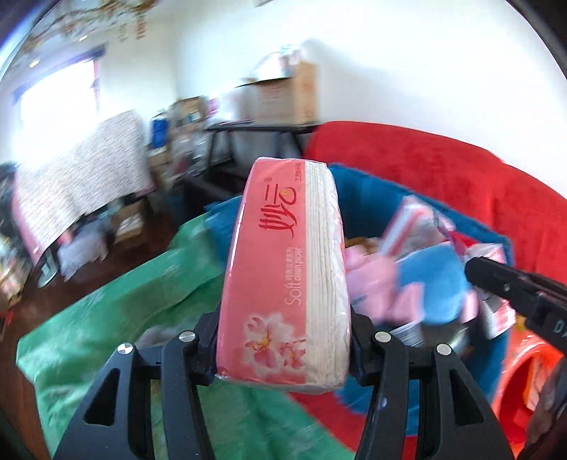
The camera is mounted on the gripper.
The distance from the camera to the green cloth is 506 mm.
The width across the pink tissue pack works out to 51 mm.
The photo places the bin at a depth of 544 mm.
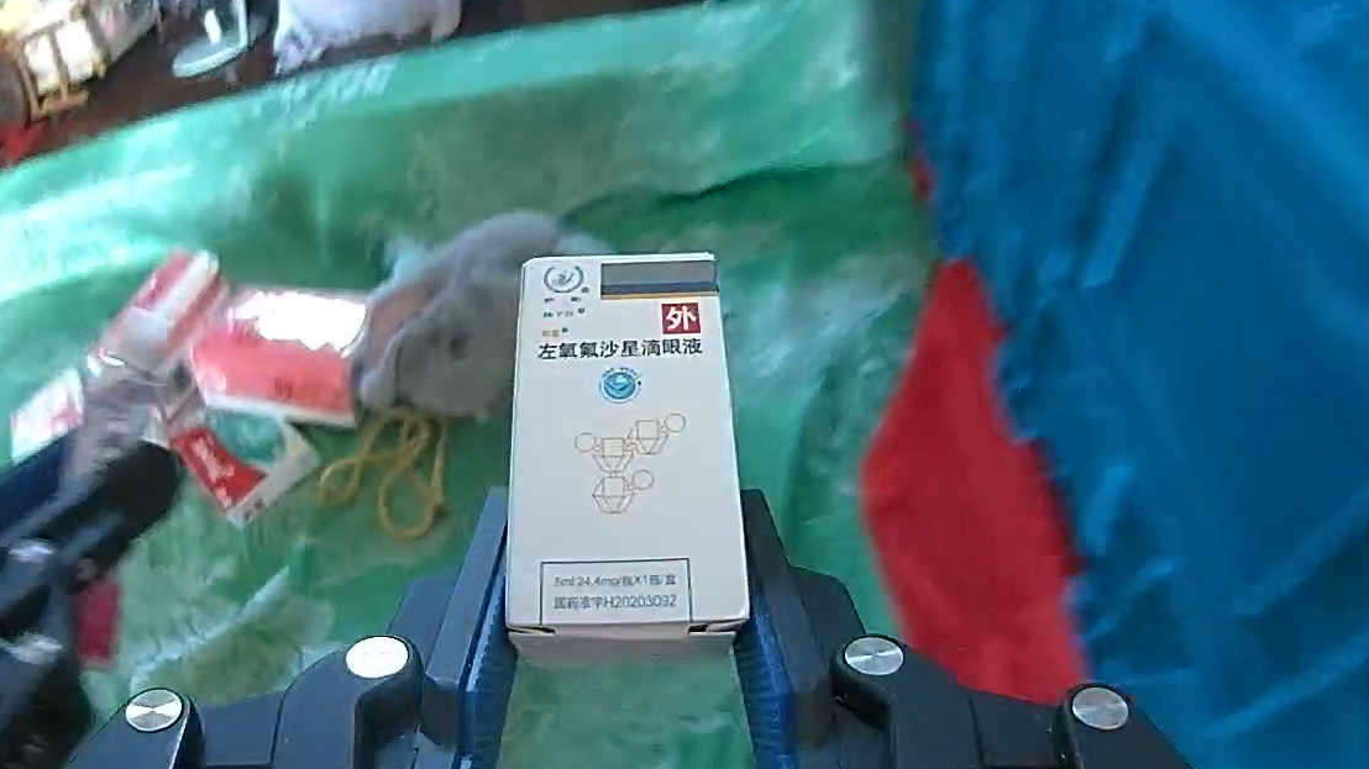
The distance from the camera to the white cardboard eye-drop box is 100 mm.
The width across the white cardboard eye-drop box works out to 30 mm.
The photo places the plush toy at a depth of 426 mm.
